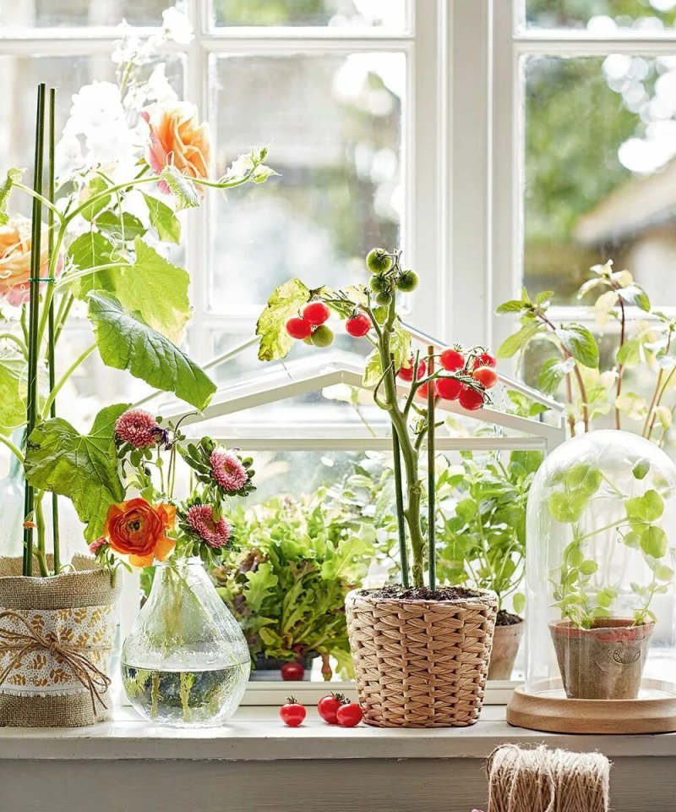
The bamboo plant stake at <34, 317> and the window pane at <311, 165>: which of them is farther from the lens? Farther: the window pane
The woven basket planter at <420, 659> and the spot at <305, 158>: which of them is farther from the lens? Farther: the spot at <305, 158>
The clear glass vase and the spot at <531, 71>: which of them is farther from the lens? Farther: the spot at <531, 71>
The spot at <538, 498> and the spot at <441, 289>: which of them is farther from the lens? Farther: the spot at <441, 289>
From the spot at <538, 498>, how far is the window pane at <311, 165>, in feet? Roughly 1.7 ft in a straight line.
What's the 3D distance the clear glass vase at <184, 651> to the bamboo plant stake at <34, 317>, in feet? They're about 1.1 ft apart.
